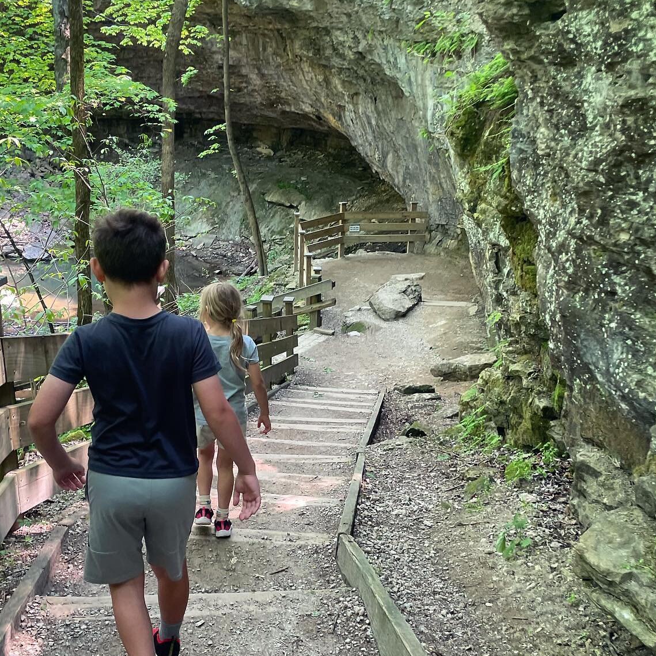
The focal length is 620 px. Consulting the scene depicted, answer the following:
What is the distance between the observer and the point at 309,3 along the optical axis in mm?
14951

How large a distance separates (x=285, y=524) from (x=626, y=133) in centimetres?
309

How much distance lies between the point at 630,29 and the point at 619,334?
4.02 ft

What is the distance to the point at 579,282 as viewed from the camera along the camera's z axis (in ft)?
9.64

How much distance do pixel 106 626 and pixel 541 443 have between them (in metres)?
3.04

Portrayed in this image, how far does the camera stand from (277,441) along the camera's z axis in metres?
6.26

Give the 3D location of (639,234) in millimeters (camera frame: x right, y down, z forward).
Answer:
(1231, -370, 2492)

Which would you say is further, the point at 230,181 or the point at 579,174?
the point at 230,181

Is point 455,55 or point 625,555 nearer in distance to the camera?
point 625,555

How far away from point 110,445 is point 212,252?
22.0 meters

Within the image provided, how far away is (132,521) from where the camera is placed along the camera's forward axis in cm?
213

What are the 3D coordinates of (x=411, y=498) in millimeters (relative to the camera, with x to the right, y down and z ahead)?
(591, 1209, 4462)

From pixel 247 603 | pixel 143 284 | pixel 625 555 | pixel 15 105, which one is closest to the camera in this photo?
pixel 143 284

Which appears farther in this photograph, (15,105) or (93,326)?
(15,105)

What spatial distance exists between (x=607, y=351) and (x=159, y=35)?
50.0ft

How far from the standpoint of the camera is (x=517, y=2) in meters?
3.08

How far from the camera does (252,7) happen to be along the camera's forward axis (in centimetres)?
1620

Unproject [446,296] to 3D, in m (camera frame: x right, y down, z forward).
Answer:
(2.75, -0.74, 14.63)

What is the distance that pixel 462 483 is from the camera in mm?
4591

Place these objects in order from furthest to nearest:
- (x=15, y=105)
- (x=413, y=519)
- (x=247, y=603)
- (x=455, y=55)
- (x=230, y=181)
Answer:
(x=230, y=181), (x=455, y=55), (x=15, y=105), (x=413, y=519), (x=247, y=603)

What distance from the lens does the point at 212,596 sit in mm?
3088

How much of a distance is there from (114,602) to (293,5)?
15860 millimetres

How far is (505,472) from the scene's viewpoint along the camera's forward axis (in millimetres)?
4349
